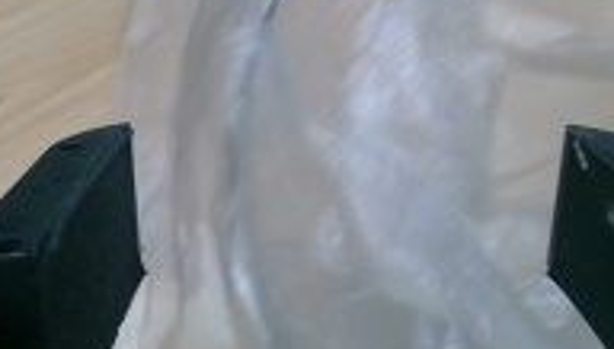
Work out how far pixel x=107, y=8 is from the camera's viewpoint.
32.3 centimetres.

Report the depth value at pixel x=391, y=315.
24.2 centimetres.

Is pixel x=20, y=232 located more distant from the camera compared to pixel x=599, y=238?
Nope.

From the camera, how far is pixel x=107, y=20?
31.9 centimetres.

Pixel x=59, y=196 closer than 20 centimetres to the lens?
Yep.

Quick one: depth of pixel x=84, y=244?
7.8 centimetres.

